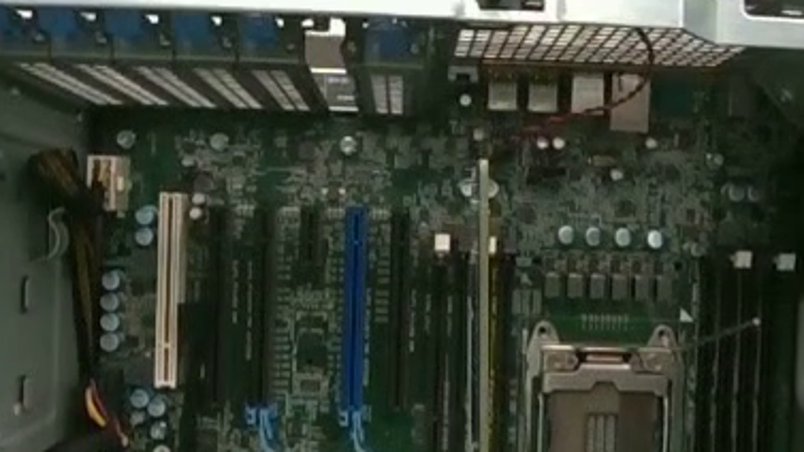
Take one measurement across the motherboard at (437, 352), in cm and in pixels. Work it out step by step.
Physical span ≈ 30.8 cm
Edges: (120, 373), (786, 329)
Apparent span = √((786 − 120)² + (373 − 329)²) = 667 px
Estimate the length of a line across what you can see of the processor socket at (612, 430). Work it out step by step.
Physical span ≈ 6.8 cm
Edges: (530, 428), (675, 433)
Apparent span = √((675 − 530)² + (433 − 428)²) = 145 px
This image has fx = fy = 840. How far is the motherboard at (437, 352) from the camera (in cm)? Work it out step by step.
Distance = focal length × physical span / apparent span = 840 × 30.8 / 667 = 38.8 cm
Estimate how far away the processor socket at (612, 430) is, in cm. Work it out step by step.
Distance = focal length × physical span / apparent span = 840 × 6.8 / 145 = 39.4 cm
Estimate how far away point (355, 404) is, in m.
0.378
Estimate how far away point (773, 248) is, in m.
0.392
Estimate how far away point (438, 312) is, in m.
0.386
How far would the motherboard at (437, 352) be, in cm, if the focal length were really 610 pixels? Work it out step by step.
Distance = focal length × physical span / apparent span = 610 × 30.8 / 667 = 28.2 cm
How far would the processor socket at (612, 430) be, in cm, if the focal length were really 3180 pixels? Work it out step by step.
Distance = focal length × physical span / apparent span = 3180 × 6.8 / 145 = 149.1 cm
